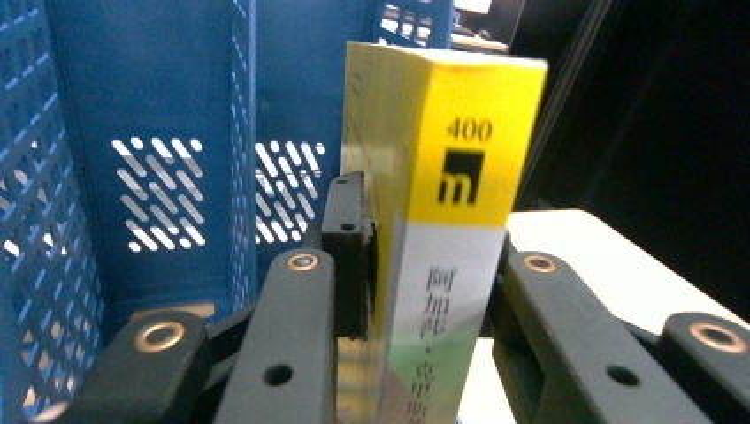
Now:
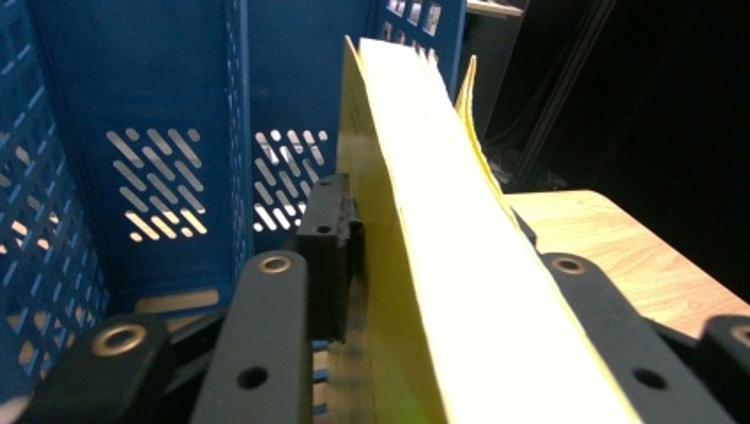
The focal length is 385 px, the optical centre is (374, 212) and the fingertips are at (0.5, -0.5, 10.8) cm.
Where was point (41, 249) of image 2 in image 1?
[46, 246]
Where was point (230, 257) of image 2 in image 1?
[228, 269]
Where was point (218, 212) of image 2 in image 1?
[217, 223]
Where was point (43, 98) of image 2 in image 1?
[55, 104]
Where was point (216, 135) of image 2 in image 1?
[218, 145]
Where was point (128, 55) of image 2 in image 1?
[137, 66]
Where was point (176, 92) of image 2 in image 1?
[180, 102]
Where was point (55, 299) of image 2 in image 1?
[56, 297]
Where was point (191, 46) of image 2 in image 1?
[198, 58]
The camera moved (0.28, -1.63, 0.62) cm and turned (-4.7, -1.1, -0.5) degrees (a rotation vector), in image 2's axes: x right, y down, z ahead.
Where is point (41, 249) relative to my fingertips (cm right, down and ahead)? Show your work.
Same point in image 1: (46, 246)
Lens distortion: small
With the camera's turn undone = (46, 246) rotated by (4.7, 1.1, 0.5) degrees = (60, 211)
Shift in y = 211 - 249 = -38 px
Pixels from centre = 211 - 212 = -1 px
Depth = (focal length · move down - pixels from centre · move ahead) / shift = (385 · (-1.63) - (-1) · 0.62) / (-38) = (-627.55 - (-0.62)) / (-38) = -626.93 / (-38) = 16.5 cm
Right of the camera = (x - centre x) · depth / focal length = (41 - 374) · 16.5 / 385 = -14.3 cm
Down from the camera = (y - centre y) · depth / focal length = (249 - 212) · 16.5 / 385 = 1.6 cm
From the fingertips = (right, down, depth) - fingertips = (-14.3, 1.6, 16.5) - (0.5, -0.5, 10.8) = (-14.8, 2.1, 5.7) cm
Between the fingers? no
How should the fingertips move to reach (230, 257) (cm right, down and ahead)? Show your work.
Same point in image 1: (228, 269)
Lens distortion: small
With the camera's turn undone = (228, 269) rotated by (4.7, 1.1, 0.5) degrees = (237, 236)
Shift in y = 236 - 257 = -21 px
Pixels from centre = 236 - 212 = 24 px
Depth = (focal length · move down - pixels from centre · move ahead) / shift = (385 · (-1.63) - 24 · 0.62) / (-21) = (-627.55 - 14.88) / (-21) = -642.43 / (-21) = 30.6 cm
Right of the camera = (x - centre x) · depth / focal length = (230 - 374) · 30.6 / 385 = -11.4 cm
Down from the camera = (y - centre y) · depth / focal length = (257 - 212) · 30.6 / 385 = 3.6 cm
From the fingertips = (right, down, depth) - fingertips = (-11.4, 3.6, 30.6) - (0.5, -0.5, 10.8) = (-11.9, 4.1, 19.8) cm
Between the fingers? no
